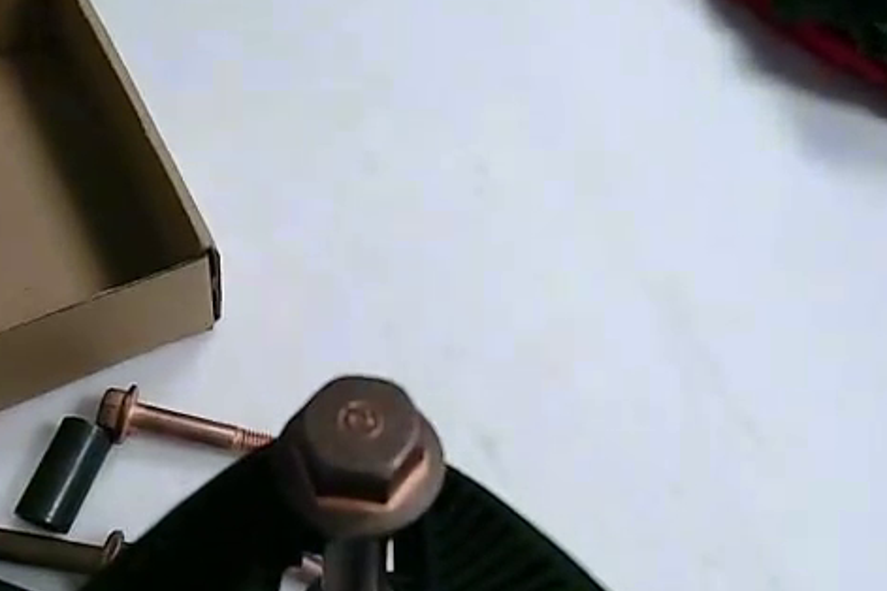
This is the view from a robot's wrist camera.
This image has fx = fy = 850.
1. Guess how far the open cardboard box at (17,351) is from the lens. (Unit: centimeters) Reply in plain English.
Looking through the camera, the open cardboard box at (17,351) is about 26.5 cm away.
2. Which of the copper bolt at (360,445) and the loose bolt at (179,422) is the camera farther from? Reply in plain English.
Of the copper bolt at (360,445) and the loose bolt at (179,422), the camera is farther from the loose bolt.
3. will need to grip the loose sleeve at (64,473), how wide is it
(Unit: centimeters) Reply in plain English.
The width of the loose sleeve at (64,473) is 1.7 cm.
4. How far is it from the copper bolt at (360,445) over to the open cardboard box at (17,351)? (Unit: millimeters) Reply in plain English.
As the crow flies, the copper bolt at (360,445) to the open cardboard box at (17,351) is 194 mm.
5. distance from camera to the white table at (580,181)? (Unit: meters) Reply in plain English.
Measured from the camera, the white table at (580,181) is 0.385 m away.
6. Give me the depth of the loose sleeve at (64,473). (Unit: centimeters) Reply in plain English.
The loose sleeve at (64,473) lies at roughly 27.3 cm from the camera.
